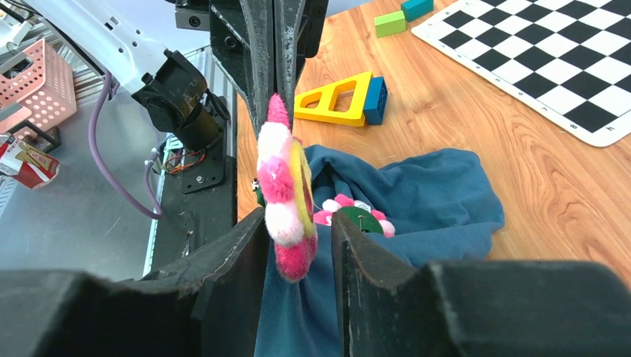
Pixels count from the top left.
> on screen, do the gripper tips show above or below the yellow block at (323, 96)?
Below.
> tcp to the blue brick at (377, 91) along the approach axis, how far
11.5 in.
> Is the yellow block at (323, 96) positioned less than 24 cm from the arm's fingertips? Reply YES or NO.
NO.
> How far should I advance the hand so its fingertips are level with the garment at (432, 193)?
4.7 in.
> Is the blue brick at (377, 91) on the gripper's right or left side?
Right.
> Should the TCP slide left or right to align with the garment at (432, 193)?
Right.
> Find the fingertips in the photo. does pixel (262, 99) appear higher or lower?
Higher.
